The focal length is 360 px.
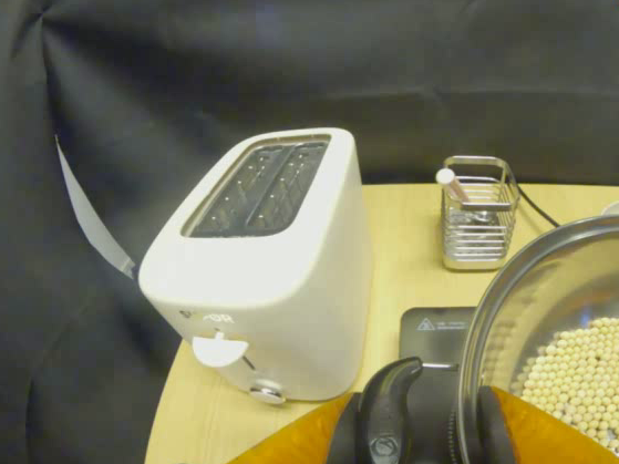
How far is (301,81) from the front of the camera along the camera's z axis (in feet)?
1.48

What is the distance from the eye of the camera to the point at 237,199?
0.911 feet

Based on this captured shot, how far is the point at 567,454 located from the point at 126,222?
2.543 feet

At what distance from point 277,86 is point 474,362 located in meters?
0.46

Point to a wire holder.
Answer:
(476, 213)

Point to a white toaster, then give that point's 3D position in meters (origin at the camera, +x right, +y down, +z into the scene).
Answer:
(261, 258), at (-0.028, 0.017, 0.206)

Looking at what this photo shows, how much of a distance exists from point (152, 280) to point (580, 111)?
1.866 ft

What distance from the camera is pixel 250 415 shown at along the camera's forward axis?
28.7 centimetres

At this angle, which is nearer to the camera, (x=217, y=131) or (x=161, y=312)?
(x=161, y=312)

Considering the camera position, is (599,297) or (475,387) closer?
(475,387)

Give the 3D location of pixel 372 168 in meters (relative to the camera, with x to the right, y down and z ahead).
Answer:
(0.095, -0.111, 0.533)

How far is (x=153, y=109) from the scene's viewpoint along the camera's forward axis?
50.9cm

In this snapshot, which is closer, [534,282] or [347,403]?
[347,403]

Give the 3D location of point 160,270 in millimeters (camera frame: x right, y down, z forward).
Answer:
(-101, 27, 218)

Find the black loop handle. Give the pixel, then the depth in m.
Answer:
(382, 434), 0.104 m

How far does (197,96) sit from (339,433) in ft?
1.73

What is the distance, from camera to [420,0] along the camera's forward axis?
34.2cm

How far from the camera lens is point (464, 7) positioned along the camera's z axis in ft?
1.09

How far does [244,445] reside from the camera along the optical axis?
0.860 feet

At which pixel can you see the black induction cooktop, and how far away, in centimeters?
(429, 330), 25.8 centimeters

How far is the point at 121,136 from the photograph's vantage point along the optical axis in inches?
21.12
